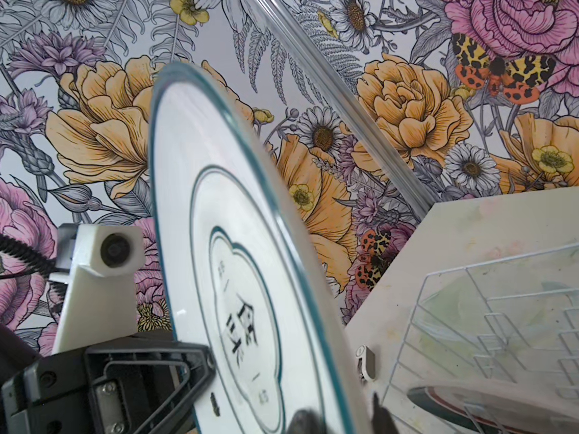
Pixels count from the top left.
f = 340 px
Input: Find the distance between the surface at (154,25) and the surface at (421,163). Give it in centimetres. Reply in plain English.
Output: Looks like 61.8cm.
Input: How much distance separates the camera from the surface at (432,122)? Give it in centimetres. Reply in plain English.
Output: Roughly 67.1cm from the viewpoint.
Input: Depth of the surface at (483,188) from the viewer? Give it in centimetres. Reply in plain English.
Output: Looks like 68.6cm.
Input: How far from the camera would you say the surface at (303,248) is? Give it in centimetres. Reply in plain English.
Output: That's 7.4cm.
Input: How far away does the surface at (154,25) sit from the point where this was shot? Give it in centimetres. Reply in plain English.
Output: The camera is 72.3cm from the surface at (154,25).
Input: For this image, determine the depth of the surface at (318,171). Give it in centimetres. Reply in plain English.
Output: Estimated at 80.6cm.
